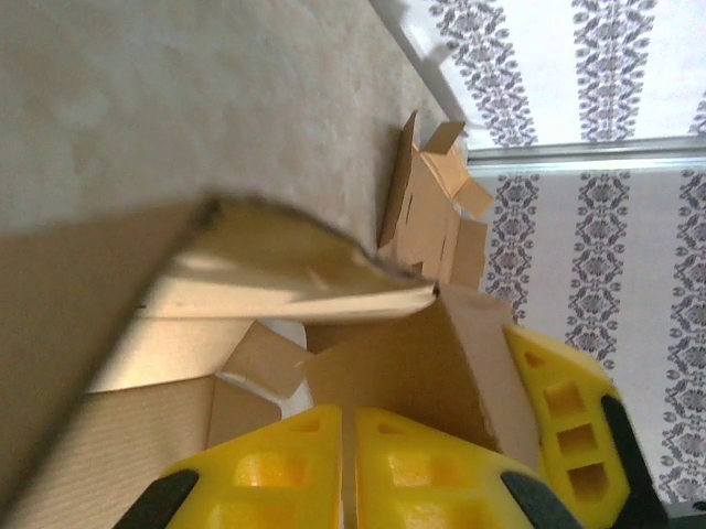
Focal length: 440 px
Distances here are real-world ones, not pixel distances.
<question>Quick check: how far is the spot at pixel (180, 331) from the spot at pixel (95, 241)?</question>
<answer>about 0.070 m</answer>
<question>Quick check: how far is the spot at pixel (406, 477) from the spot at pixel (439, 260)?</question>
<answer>about 0.587 m</answer>
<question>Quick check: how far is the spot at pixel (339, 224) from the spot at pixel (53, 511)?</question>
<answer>about 0.283 m</answer>
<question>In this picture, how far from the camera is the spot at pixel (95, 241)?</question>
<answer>about 0.210 m</answer>
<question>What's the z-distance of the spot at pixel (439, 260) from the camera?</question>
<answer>about 0.643 m</answer>
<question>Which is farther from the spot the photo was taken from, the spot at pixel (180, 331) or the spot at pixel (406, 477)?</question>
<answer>the spot at pixel (180, 331)</answer>
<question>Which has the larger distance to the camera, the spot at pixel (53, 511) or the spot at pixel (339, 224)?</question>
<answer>the spot at pixel (339, 224)</answer>
